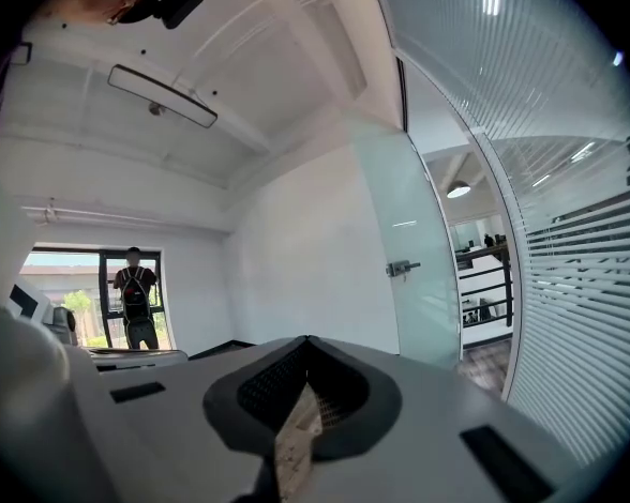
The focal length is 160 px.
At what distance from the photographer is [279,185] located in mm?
2130

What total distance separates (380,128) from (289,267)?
5.733ft

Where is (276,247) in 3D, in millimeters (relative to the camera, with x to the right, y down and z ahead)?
(-504, -50, 2103)

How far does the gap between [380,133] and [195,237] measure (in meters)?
2.909

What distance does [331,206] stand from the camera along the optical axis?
1.769m

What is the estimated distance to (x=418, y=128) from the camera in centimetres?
132.0

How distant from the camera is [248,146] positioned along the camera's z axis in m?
2.286

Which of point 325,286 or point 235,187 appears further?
point 235,187

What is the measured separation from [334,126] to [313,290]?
6.927 feet

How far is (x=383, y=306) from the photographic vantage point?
4.875 ft

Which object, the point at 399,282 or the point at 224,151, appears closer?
the point at 399,282

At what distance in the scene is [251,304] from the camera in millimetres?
2324

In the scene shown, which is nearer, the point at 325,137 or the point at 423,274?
the point at 423,274

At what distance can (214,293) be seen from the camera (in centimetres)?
244.8

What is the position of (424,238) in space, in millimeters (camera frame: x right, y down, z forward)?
(765, -96, 1008)

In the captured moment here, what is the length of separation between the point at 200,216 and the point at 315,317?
2.413 meters

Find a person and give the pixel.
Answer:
(135,296)

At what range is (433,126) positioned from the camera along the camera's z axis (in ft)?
4.106
